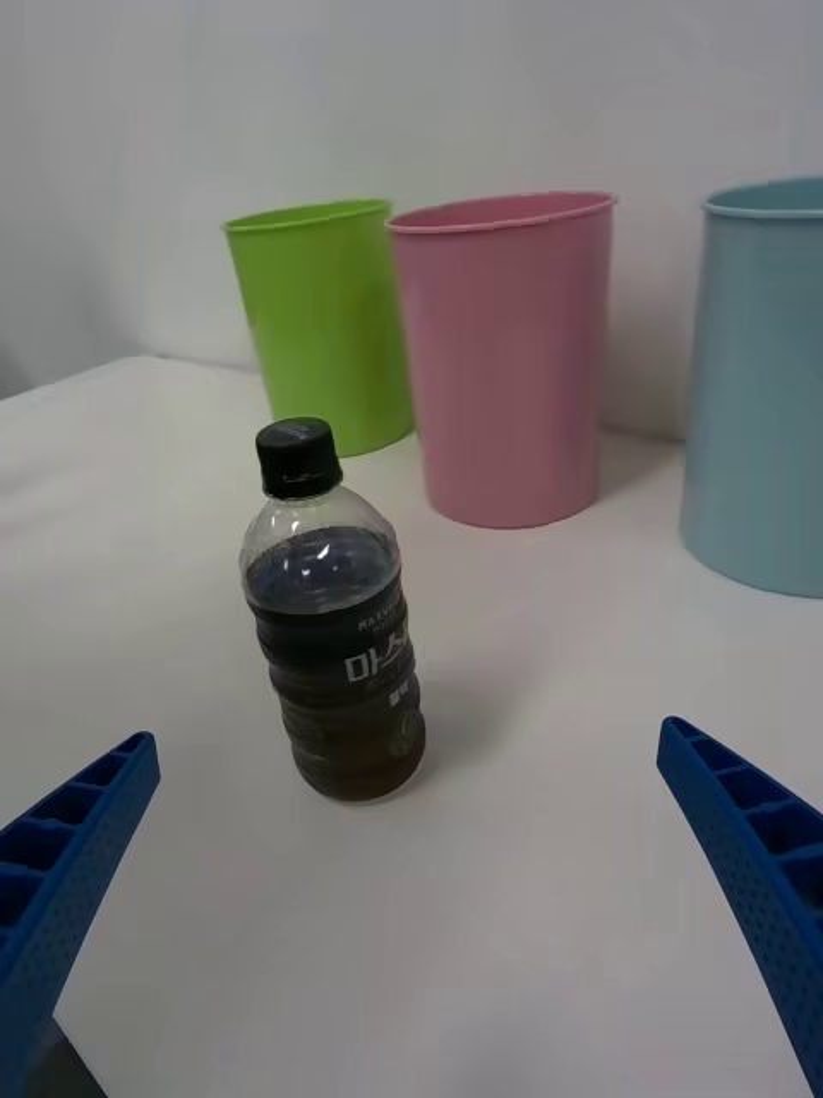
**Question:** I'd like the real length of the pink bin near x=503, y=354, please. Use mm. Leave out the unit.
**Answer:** 264

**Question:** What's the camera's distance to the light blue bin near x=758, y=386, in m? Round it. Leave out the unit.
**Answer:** 0.37

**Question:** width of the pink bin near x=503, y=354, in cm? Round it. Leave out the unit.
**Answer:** 14

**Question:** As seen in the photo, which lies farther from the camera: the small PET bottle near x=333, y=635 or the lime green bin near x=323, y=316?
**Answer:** lime green bin

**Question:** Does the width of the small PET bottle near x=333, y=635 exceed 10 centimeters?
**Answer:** No.

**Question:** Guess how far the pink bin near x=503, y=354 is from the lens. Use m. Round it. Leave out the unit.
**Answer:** 0.45

